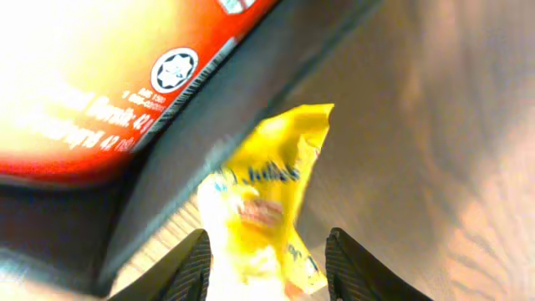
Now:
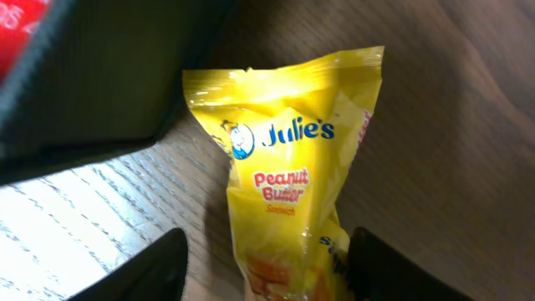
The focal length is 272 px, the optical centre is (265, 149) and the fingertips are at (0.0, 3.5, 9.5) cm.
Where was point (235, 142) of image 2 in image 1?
[219, 180]
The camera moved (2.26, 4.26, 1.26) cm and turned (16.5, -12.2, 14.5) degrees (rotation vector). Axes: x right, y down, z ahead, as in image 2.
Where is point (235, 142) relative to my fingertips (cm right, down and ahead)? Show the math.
Match in image 1: (219, 180)
Lens distortion: small
With the camera's turn undone = (219, 180) rotated by (-16.5, 12.2, -14.5) degrees = (296, 267)
Parallax in y = 267 − 142 = 125 px
Pixels from centre = 267 − 149 = 118 px
Depth = (focal length × move down − pixels from centre × move ahead) ÷ parallax = (272 × 4.26 − 118 × 1.26) ÷ 125 = (1158.72 − 148.68) ÷ 125 = 1010.04 ÷ 125 = 8.1 cm
Right of the camera = (x − centre x) × depth ÷ focal length = (235 − 265) × 8.1 ÷ 272 = -0.9 cm
Down from the camera = (y − centre y) × depth ÷ focal length = (142 − 149) × 8.1 ÷ 272 = -0.2 cm
From the fingertips = (right, down, depth) − fingertips = (-0.9, -0.2, 8.1) − (0.0, 3.5, 9.5) = (-0.9, -3.7, -1.4) cm
Would closing now pinch that exact spot? no
